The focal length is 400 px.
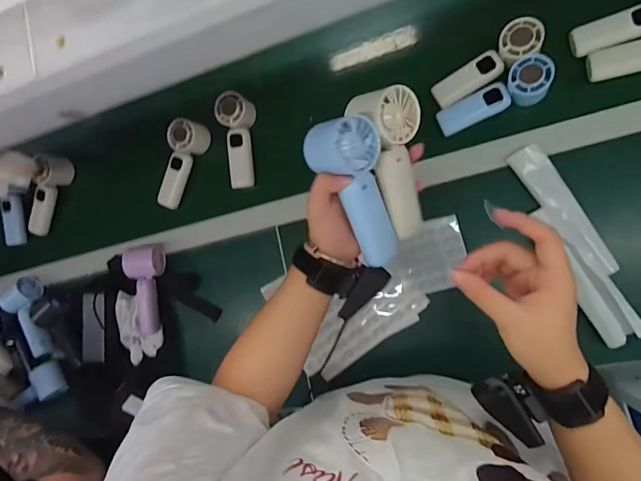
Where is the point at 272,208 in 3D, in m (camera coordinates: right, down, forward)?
(-0.088, -0.059, 0.724)

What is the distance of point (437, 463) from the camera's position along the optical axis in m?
0.299

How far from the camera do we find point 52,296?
28.24 inches

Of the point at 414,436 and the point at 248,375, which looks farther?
the point at 248,375

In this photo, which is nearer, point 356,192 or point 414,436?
point 414,436

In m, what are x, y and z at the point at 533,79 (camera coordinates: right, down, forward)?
(0.282, -0.213, 0.548)

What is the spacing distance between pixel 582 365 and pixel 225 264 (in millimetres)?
536

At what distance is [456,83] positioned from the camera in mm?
594

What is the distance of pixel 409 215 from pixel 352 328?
0.829 feet

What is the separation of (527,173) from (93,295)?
698mm

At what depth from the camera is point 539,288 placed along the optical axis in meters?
0.327

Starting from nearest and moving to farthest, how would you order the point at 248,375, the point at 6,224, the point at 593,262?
the point at 248,375 < the point at 593,262 < the point at 6,224

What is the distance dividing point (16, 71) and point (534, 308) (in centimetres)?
40.2

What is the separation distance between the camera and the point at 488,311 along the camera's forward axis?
0.334m

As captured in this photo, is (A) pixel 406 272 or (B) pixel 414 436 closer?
(B) pixel 414 436

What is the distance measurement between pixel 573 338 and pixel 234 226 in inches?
21.23

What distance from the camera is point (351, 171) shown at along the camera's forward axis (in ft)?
1.245

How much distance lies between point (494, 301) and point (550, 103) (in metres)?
0.413

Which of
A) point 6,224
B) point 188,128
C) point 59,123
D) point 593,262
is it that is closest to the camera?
point 59,123

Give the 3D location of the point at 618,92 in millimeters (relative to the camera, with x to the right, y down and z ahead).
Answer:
(408, -204, 573)

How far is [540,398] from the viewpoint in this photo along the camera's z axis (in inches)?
13.49

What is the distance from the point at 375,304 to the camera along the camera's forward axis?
615 mm

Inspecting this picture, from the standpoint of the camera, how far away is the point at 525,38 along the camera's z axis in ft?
1.802
